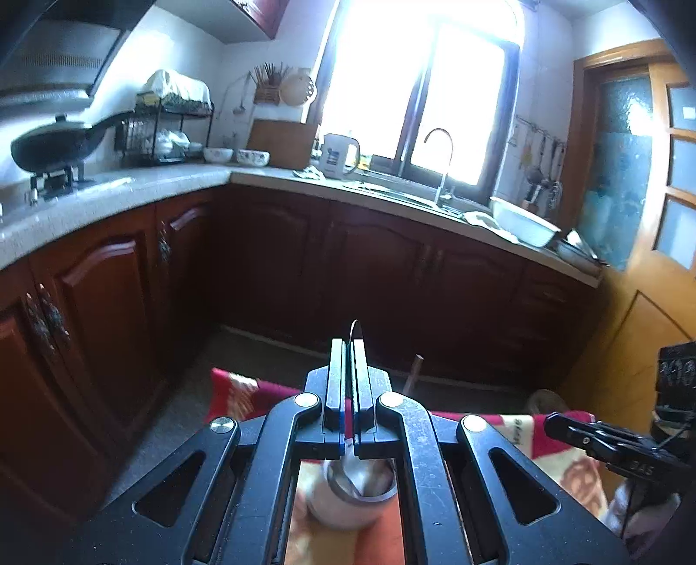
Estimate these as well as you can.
Operator: Estimate, in the real 3D scene, the distance from pixel (412, 125) to pixel (377, 244). Roughly is fine.
Robot: 85 centimetres.
Operator: Estimate depth: pixel (412, 125). Roughly is fine.
Robot: 127 centimetres.
Operator: Distance of pixel (483, 266) from the lens? Roughly is fine.
Robot: 93 centimetres.
Operator: Need depth of pixel (377, 244) from the camera. Roughly is fine.
Robot: 96 centimetres.
Operator: Along the viewing direction, how far away is pixel (561, 172)? Roughly is fine.
Robot: 114 centimetres.
Operator: Pixel (449, 324) and pixel (561, 172): distance? Roughly is fine.
Robot: 125 centimetres.
Operator: Say the depth of pixel (454, 183). Roughly is fine.
Robot: 137 centimetres.
